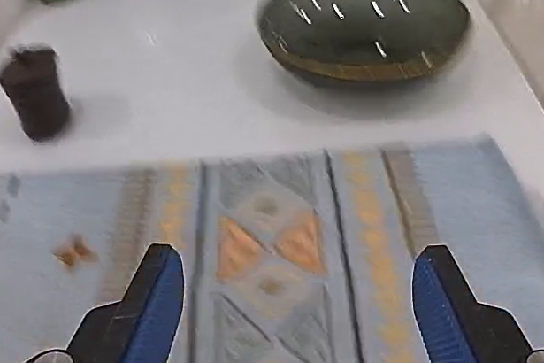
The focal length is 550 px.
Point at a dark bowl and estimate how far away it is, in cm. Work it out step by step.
Position in the image: (366, 30)
Edges: (257, 28), (469, 28)
Size in the image = 469 - 257 = 212 px
Actual size: about 26.9 cm
Distance = focal length * actual size / size in the image = 550 * 26.9 / 212 = 69.8 cm
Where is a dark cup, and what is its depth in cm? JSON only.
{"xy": [27, 78], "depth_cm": 58.7}
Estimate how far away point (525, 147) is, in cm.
58.0
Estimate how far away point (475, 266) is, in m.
0.456
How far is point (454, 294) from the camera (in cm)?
9.9
